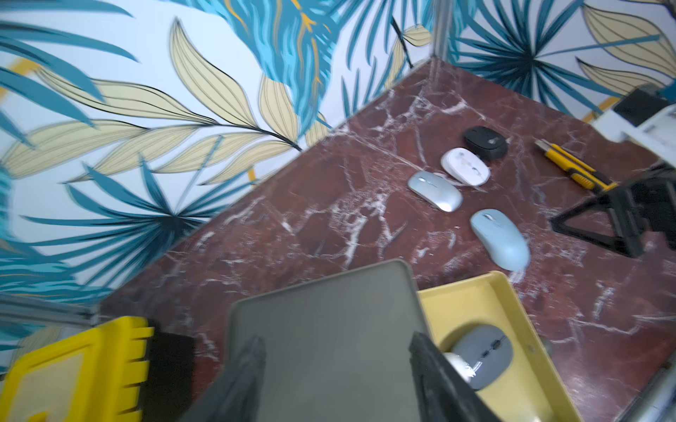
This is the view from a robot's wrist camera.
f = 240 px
In this picture, how far from the camera is the point at (377, 183)? [centimetres] No need to be exact.
Its depth is about 56 cm.
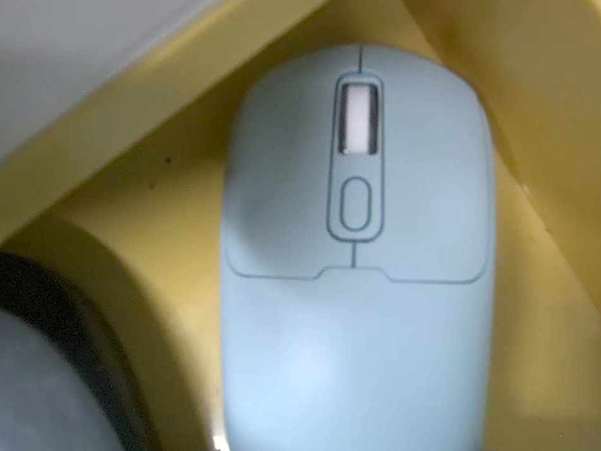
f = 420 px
In this picture, how far from the camera is the point at (268, 268)? [centimetres] No need to be exact.
Its depth is about 8 cm.
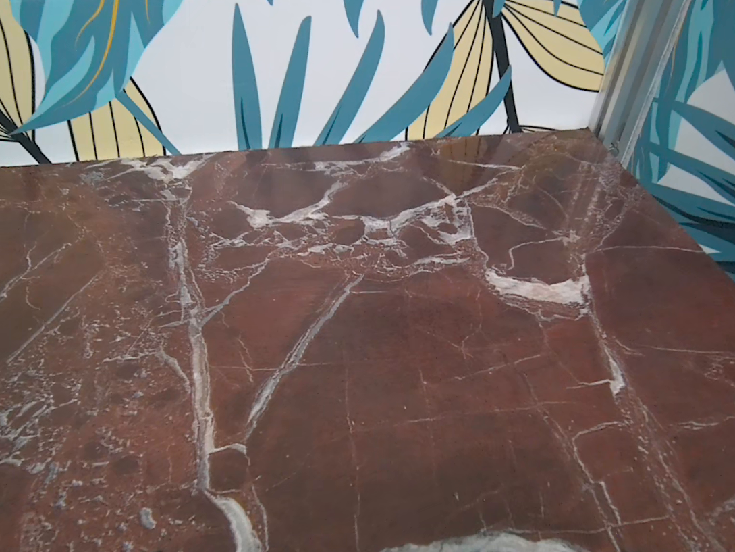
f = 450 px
In this picture, how far from the camera is the point at (308, 5)? [centimetres] No need to be exact.
Its depth is about 38 cm.
